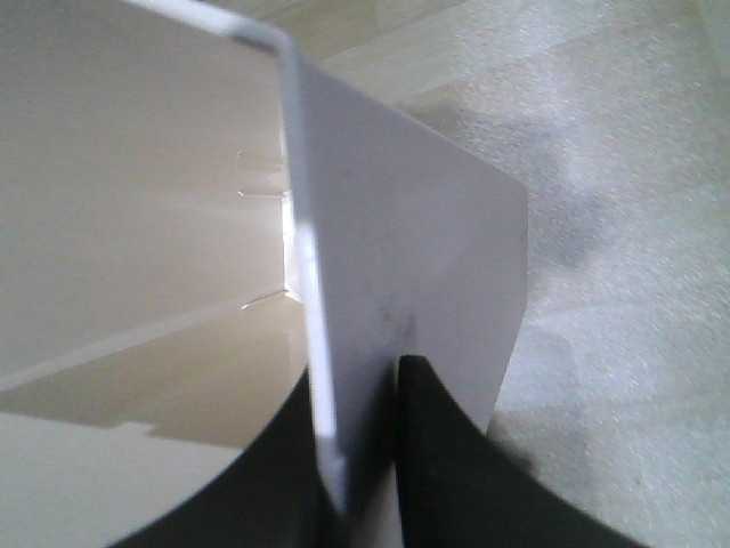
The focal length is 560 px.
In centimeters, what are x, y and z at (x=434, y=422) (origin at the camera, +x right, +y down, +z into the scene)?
(1.0, 2.6, 8.9)

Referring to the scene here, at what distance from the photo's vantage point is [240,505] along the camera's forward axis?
2.63 inches

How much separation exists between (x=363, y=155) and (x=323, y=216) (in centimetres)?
2.1

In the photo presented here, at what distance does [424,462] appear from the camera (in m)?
0.081

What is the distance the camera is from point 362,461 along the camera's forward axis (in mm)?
90

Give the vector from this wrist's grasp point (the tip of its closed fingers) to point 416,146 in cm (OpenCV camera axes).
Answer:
(1.1, -5.5, 0.8)

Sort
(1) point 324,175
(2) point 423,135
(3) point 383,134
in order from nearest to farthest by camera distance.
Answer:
(1) point 324,175, (3) point 383,134, (2) point 423,135

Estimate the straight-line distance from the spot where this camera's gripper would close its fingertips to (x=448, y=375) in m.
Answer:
0.048

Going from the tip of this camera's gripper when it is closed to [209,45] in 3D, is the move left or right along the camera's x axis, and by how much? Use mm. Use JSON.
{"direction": "left", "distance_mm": 36}

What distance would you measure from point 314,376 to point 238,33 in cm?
5.9

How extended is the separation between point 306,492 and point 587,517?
0.108ft

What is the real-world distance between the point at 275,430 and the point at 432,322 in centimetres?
6.6

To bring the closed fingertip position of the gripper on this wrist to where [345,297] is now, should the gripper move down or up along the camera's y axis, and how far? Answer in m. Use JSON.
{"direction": "up", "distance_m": 0.023}

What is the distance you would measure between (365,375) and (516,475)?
3.2cm

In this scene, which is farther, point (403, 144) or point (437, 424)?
point (403, 144)

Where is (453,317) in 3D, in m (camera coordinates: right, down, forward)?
(0.024, 0.017, 0.159)

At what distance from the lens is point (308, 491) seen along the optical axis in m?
0.071

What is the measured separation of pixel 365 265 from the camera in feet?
0.323

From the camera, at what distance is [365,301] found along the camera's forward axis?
0.098 meters

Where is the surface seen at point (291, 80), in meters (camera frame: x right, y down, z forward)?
(-0.010, -0.024, 0.077)

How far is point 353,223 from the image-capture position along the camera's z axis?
95 millimetres

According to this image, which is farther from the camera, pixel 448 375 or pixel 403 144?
pixel 448 375

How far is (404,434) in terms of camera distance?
0.328 feet

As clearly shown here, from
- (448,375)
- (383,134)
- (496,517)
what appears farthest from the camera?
(448,375)

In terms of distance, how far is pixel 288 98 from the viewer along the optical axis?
0.078 metres

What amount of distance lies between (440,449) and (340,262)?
0.103 ft

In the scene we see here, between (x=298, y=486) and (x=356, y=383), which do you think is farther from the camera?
(x=356, y=383)
